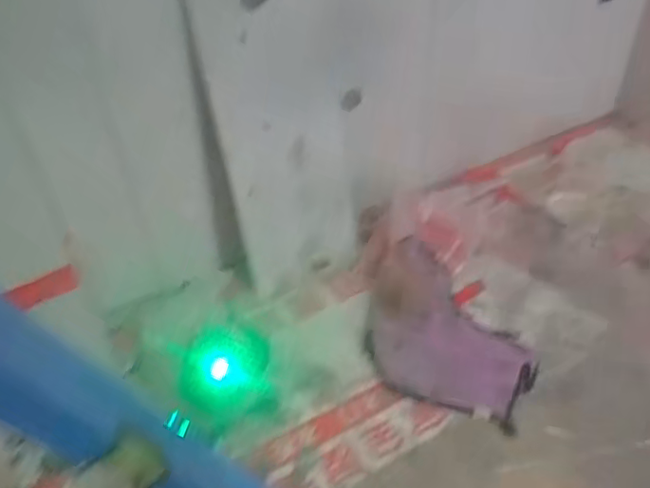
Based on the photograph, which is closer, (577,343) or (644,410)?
(644,410)

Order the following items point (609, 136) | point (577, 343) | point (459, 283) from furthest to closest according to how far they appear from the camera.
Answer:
1. point (609, 136)
2. point (459, 283)
3. point (577, 343)

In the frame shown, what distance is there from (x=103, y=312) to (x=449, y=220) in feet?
2.277

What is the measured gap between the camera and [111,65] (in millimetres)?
987

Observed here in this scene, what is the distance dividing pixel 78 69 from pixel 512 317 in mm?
869

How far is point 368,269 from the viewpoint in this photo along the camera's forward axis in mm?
1254

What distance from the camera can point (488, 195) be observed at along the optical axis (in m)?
1.324

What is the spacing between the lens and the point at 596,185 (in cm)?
128.8

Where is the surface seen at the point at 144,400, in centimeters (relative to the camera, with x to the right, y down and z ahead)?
(-31.3, 27.1, 106.3)

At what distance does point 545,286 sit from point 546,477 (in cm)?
43.9

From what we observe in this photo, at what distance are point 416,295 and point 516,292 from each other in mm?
204

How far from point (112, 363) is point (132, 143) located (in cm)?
39.9

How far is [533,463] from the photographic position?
2.860 feet

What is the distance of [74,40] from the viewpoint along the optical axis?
3.226 ft

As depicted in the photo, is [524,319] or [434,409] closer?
[434,409]

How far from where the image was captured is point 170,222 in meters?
1.150

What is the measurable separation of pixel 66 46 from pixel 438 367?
2.629 feet

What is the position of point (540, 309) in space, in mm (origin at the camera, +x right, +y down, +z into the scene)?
(396, 119, 1125)

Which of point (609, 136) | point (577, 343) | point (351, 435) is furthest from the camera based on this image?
point (609, 136)

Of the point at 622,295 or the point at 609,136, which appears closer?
the point at 622,295

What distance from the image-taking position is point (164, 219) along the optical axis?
1.150 metres

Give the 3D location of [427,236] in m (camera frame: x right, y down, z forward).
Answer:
(0.206, -0.014, 1.233)

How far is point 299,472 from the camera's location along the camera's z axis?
88.9cm
